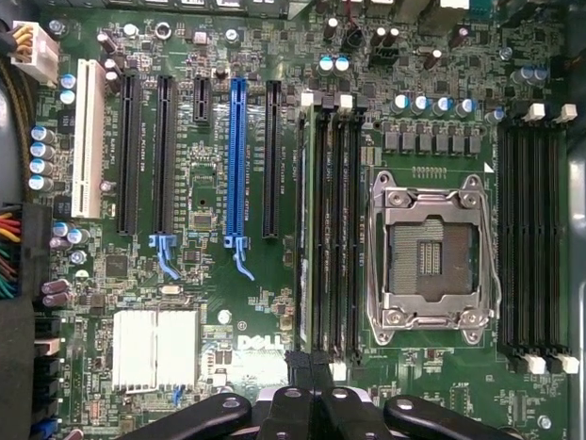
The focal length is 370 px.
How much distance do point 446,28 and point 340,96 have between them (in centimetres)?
8.3

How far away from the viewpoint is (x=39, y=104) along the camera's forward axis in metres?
0.211

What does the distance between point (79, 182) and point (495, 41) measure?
0.865 ft

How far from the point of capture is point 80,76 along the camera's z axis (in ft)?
0.657

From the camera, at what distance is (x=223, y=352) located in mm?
213

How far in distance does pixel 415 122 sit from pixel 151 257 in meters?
0.177

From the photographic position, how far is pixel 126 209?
8.03 inches

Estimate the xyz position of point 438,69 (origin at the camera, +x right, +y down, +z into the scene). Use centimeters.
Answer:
(9.1, -9.4, 23.2)

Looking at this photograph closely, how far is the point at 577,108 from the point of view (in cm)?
23.3

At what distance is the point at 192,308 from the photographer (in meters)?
0.212

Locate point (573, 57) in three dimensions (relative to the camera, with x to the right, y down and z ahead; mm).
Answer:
(177, -103, 234)

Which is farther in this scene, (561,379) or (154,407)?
(561,379)

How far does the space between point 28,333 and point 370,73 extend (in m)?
0.235

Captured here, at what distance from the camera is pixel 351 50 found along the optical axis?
0.228m

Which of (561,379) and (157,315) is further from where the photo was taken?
(561,379)

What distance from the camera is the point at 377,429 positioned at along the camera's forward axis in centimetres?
8.1

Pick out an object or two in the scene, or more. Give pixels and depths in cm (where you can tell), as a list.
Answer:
- CPU socket (433, 254): 22.4 cm
- green strip (311, 231)
